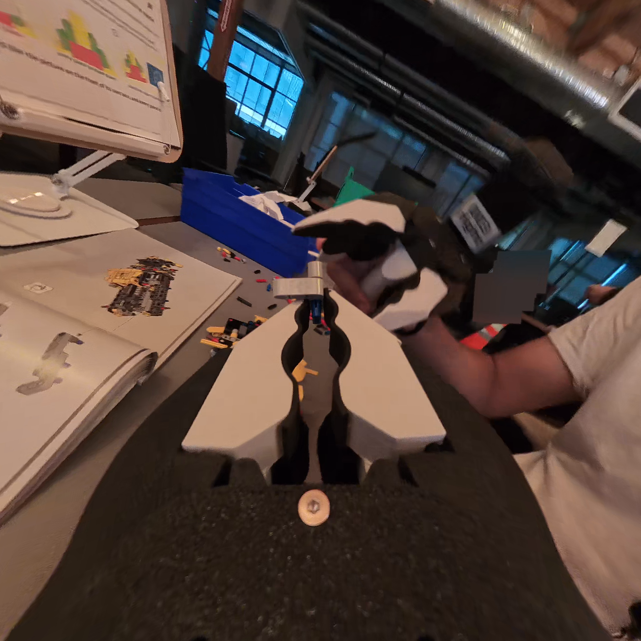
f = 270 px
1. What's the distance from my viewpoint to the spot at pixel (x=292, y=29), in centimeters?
457.6 centimeters.
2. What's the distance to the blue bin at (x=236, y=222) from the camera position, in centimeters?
54.0 centimeters.
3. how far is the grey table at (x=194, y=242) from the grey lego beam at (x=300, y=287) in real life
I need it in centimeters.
46.7 centimeters.
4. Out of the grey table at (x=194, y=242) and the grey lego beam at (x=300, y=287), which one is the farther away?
The grey table.
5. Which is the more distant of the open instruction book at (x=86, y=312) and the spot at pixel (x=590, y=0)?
The spot at pixel (x=590, y=0).
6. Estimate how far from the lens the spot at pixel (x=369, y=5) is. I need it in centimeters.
403.8 centimeters.
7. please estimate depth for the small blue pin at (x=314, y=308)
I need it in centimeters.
13.2 centimeters.
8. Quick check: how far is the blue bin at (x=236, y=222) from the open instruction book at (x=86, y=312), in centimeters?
34.4 centimeters.
